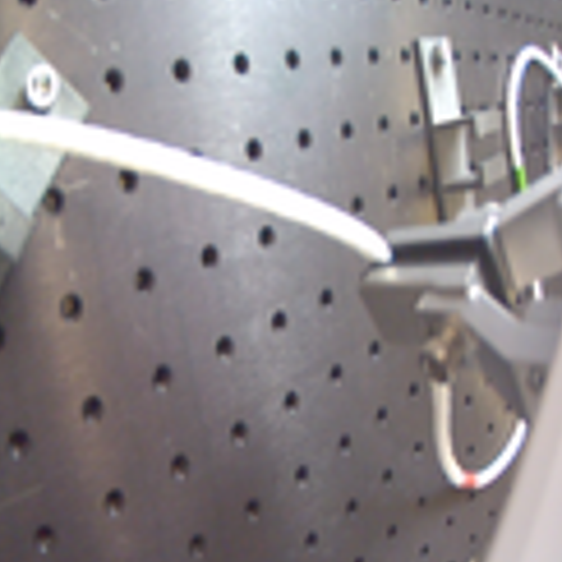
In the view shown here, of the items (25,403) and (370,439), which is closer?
(25,403)

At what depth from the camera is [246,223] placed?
0.175 meters

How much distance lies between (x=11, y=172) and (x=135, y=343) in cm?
5.6

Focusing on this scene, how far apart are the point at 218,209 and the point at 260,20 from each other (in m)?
0.060

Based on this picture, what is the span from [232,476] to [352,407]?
63 mm

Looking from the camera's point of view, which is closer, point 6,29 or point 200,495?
point 6,29

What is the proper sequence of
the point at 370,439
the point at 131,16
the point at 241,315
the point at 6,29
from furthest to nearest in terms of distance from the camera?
the point at 370,439, the point at 241,315, the point at 131,16, the point at 6,29

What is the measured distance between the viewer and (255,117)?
17.7cm

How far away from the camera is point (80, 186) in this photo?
139mm

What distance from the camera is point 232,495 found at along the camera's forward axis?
17.3 centimetres

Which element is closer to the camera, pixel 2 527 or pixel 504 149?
pixel 2 527

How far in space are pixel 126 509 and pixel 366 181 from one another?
0.142 m

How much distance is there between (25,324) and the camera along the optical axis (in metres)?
0.129

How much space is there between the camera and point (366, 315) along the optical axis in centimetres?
21.4

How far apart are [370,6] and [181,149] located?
11.5 cm

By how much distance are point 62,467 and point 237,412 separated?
0.065 metres

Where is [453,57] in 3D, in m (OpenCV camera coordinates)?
(0.103, -0.101, 0.266)

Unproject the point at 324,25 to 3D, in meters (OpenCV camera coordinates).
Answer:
(0.019, -0.083, 0.198)

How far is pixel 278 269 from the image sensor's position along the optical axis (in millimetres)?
185

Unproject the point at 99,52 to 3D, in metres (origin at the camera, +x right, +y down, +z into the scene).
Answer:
(-0.058, -0.055, 0.141)

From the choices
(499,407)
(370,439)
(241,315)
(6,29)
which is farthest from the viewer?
(499,407)

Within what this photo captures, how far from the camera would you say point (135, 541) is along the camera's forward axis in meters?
0.150

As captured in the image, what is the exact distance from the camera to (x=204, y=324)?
0.544 ft
